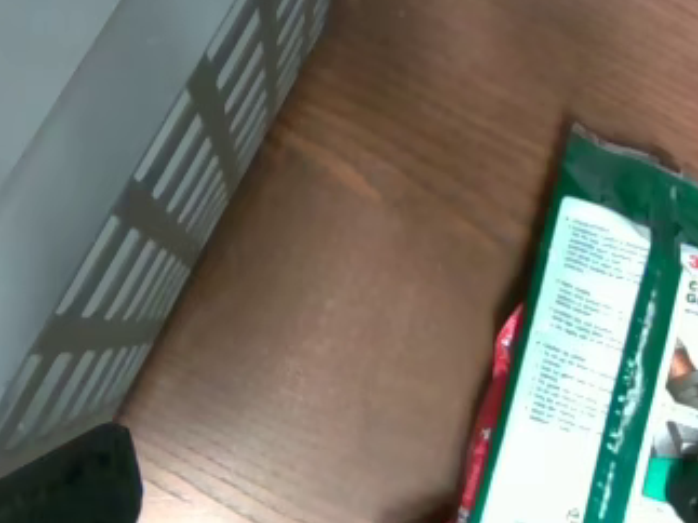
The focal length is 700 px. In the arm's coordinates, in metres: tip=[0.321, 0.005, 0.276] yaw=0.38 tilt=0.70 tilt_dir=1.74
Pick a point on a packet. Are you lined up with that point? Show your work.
Packet: pixel (649, 299)
Going straight down, the gripper lands at: (347, 399)
Offset right in the picture ~ 0.150 m
Offset up in the picture ~ 0.052 m
Picture right, in the arm's axes = (cos(yaw), sin(yaw)) = (cos(0.38), sin(0.38)) = (0.929, 0.371)
Picture up, in the arm's axes = (-sin(yaw), cos(yaw)) = (-0.371, 0.929)
Move = offset right * picture right + offset up * picture up = 0.150 * (0.929, 0.371) + 0.052 * (-0.371, 0.929) = (0.120, 0.104) m
Goal = tip + move = (0.321, 0.005) + (0.120, 0.104) = (0.441, 0.109) m
Length of the move = sqrt(0.120**2 + 0.104**2) = 0.159 m
Lined up (within 0.02 m)? 0.159 >= 0.02, so no
